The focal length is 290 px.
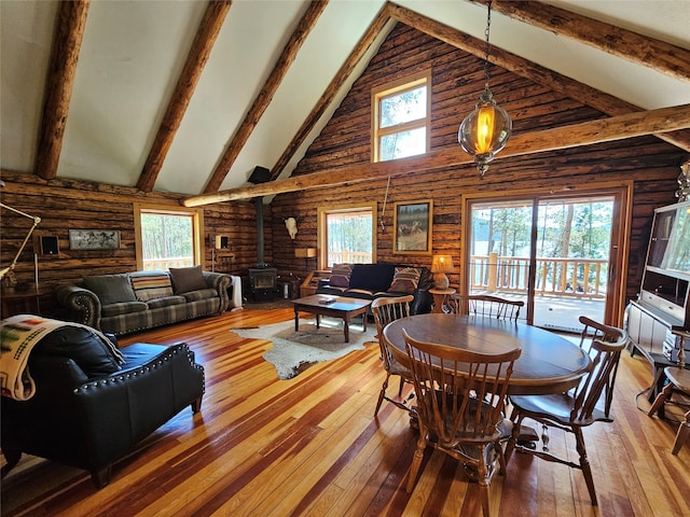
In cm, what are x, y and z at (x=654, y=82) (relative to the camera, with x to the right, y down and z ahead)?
(298, -169, 280)

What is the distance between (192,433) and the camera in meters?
2.08

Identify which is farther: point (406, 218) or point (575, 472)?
point (406, 218)

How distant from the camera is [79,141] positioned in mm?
4215

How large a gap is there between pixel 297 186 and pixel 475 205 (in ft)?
9.84

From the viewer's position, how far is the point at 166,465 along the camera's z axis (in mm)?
1783

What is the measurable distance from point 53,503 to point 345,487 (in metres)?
1.53

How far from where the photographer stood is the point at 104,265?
508 cm

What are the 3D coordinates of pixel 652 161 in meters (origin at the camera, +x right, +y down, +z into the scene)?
(3.79, -1.20, 3.59)

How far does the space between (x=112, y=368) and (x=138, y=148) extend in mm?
4374

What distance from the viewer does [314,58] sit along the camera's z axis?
491 cm

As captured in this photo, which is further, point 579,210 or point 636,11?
point 579,210

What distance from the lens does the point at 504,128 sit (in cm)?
198

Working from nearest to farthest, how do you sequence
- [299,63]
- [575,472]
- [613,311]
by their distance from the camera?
[575,472] → [613,311] → [299,63]

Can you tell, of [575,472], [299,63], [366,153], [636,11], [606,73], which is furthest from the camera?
[366,153]

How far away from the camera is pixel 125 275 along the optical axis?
15.4 feet

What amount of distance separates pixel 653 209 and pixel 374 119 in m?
4.40

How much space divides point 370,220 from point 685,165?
4.39 metres

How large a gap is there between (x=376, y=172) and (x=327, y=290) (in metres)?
2.40

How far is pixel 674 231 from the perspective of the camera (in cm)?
309

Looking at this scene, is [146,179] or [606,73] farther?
[146,179]

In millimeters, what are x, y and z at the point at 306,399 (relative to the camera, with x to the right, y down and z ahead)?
(-330, 1214, 2514)

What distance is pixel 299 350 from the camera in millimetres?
3568
